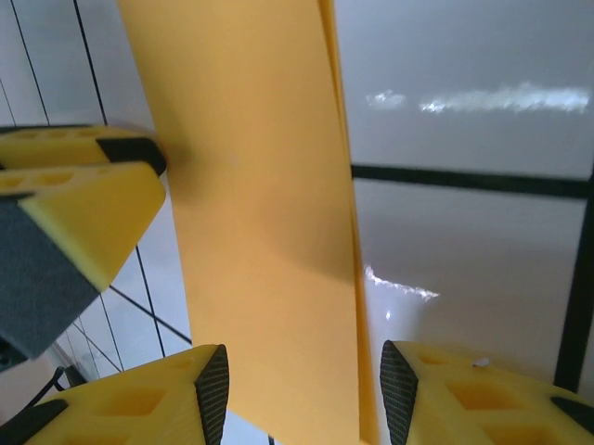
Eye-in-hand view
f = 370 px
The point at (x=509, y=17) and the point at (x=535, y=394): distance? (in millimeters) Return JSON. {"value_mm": 65}
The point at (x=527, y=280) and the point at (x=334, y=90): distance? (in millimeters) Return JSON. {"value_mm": 59}
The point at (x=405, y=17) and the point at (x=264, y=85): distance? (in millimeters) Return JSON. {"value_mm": 44}
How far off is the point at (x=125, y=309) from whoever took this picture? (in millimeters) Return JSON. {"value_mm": 260}
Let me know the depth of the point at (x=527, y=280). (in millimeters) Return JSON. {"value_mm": 72}
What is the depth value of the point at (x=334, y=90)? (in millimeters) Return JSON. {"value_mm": 88}
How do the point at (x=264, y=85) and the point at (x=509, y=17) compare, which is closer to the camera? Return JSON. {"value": "point at (x=509, y=17)"}
